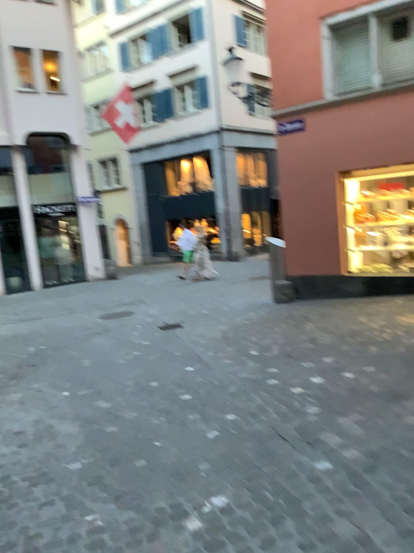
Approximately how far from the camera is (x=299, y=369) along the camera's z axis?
4.72 m

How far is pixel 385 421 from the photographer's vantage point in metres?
3.28

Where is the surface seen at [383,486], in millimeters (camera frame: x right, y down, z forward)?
(955, 1157, 2459)

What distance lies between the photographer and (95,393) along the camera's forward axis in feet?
14.9

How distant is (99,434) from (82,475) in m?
0.64

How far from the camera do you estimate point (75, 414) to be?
401cm

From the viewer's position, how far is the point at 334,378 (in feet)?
14.2

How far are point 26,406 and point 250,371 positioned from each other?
2.24 meters

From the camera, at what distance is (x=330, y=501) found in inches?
93.3

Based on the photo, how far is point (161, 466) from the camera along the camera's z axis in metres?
2.94

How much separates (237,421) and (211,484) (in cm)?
94

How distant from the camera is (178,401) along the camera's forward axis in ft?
13.5

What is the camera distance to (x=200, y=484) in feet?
8.81

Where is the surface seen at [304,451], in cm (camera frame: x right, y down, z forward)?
(64, 117, 297)

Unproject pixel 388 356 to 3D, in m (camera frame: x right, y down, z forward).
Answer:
(1.90, 0.90, 4.78)
